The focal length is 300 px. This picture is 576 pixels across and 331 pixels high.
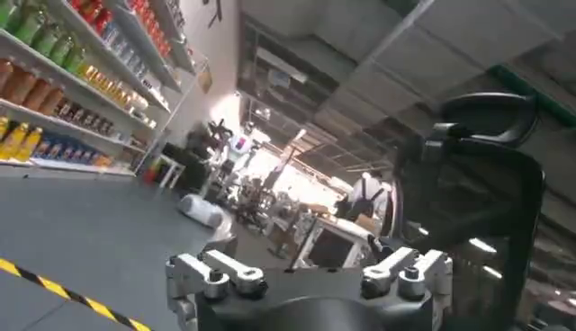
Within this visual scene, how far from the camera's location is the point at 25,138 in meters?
1.84

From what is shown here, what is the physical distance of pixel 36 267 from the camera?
116.2cm

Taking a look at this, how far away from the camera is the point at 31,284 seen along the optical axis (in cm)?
104.8

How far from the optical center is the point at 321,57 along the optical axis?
4338mm

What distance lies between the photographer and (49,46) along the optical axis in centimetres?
153.1

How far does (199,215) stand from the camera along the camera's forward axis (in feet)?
12.83

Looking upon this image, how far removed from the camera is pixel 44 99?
171.8 cm
